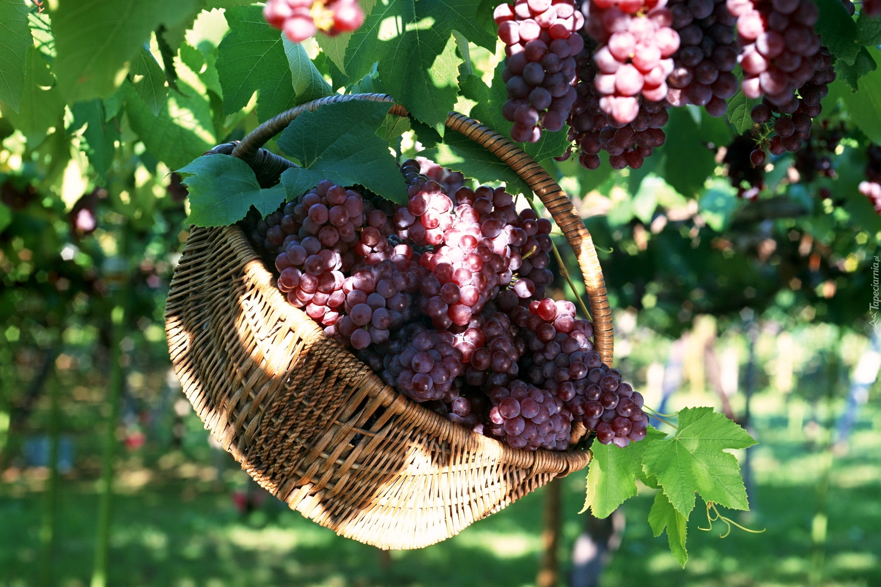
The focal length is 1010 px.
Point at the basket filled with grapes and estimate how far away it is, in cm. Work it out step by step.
Location: (396, 344)
Opposite edges: (170, 295), (638, 397)
Apparent size = sqrt((638 - 170)^2 + (397 - 295)^2) = 479 px
True size ≈ 35.9 cm
Distance = focal length * true size / apparent size = 1010 * 35.9 / 479 = 75.7 cm
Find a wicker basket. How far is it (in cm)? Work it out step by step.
Location: (335, 393)
Opposite edges: (176, 270), (521, 495)
Apparent size = sqrt((521 - 176)^2 + (495 - 270)^2) = 412 px
True size ≈ 30.2 cm
Distance = focal length * true size / apparent size = 1010 * 30.2 / 412 = 74.0 cm
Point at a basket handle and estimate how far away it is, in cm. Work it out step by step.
Location: (506, 157)
Opposite edges: (285, 112), (599, 262)
Apparent size = sqrt((599 - 285)^2 + (262 - 112)^2) = 348 px
True size ≈ 26.4 cm
Distance = focal length * true size / apparent size = 1010 * 26.4 / 348 = 76.6 cm
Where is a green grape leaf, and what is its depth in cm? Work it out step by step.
Location: (342, 150)
Opposite edges: (279, 138), (396, 162)
Apparent size = sqrt((396 - 279)^2 + (162 - 138)^2) = 119 px
True size ≈ 9.1 cm
Distance = focal length * true size / apparent size = 1010 * 9.1 / 119 = 77.2 cm
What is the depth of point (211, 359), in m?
0.77
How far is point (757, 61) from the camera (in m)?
0.61
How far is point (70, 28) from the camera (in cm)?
59.3
